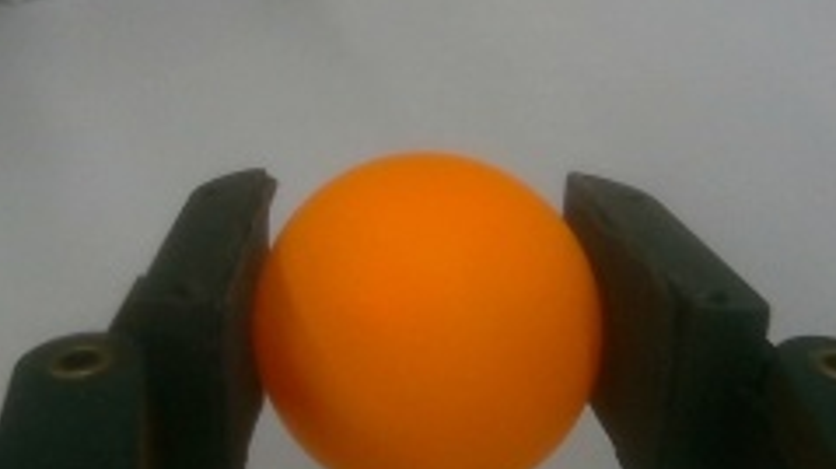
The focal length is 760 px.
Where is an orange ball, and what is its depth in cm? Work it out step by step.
Location: (424, 306)
Edge pixels: (305, 205), (550, 450)
Size in the image = sqrt((550 - 305)^2 + (450 - 205)^2) = 346 px
True size ≈ 3.7 cm
Distance = focal length * true size / size in the image = 760 * 3.7 / 346 = 8.1 cm
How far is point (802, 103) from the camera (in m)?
0.207
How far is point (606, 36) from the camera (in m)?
0.226
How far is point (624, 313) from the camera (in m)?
0.079
